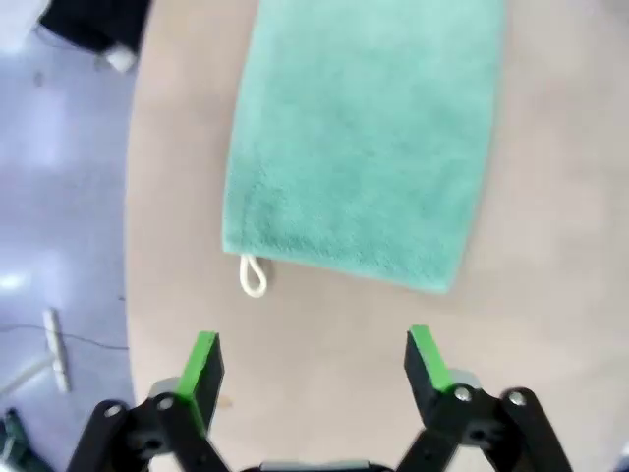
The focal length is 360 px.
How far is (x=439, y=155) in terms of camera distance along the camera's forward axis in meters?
0.235

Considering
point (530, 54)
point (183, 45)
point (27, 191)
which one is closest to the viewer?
point (530, 54)

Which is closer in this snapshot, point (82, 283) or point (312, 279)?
point (312, 279)

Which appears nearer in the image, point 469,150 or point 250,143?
point 469,150

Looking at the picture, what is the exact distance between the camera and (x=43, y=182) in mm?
1300

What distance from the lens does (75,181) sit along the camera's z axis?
4.176ft

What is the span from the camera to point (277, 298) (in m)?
0.276

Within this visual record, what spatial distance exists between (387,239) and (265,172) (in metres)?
0.101

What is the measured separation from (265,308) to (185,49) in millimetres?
220

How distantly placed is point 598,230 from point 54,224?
180.5cm

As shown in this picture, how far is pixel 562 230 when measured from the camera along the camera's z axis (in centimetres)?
23.3

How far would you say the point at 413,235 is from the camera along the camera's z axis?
0.249 meters

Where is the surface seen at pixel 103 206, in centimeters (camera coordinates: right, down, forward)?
(-85.5, -14.4, 127.5)

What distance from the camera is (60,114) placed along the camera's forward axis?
122.3 cm

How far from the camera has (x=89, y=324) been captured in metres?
1.410

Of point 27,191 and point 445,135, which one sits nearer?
point 445,135

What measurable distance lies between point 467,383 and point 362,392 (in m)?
0.202

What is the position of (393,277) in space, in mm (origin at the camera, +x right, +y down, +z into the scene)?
(59, 26, 255)

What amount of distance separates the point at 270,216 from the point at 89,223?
1.385 metres

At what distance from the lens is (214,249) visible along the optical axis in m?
0.275

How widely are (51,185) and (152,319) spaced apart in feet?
4.859

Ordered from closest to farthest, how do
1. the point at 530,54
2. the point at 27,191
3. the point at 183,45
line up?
the point at 530,54 < the point at 183,45 < the point at 27,191

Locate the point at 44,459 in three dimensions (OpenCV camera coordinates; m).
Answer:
(-2.096, 1.694, 1.804)
